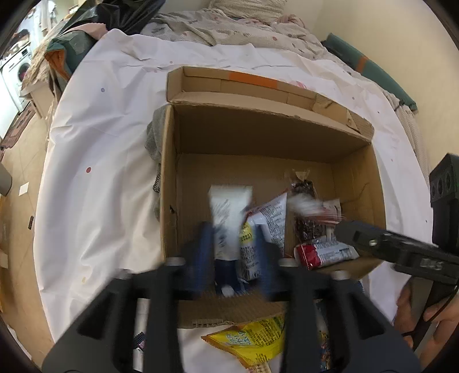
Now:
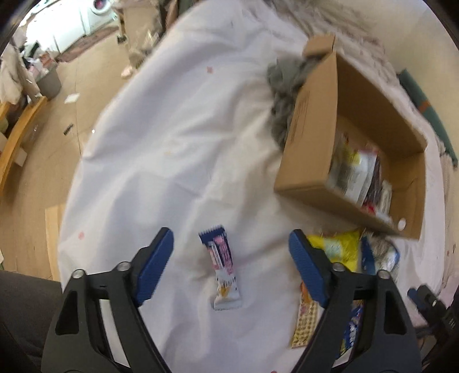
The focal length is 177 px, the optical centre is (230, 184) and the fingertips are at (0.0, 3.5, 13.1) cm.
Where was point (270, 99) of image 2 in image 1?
[154, 173]
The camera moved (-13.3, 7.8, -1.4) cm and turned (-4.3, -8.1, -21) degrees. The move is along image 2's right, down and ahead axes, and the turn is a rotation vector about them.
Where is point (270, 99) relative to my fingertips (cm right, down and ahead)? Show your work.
Match in image 1: (154, 173)
Lens distortion: too large to triangulate
Depth ≈ 27.0 cm
Right of the camera ≈ 6.8 cm
Down from the camera ≈ -14.4 cm
Offset = (right, down, depth) - fingertips = (6.8, -14.4, 27.0) - (0.0, 3.5, 13.1) = (6.8, -17.9, 13.9) cm
If I closed now, would that point be between the fingertips? no
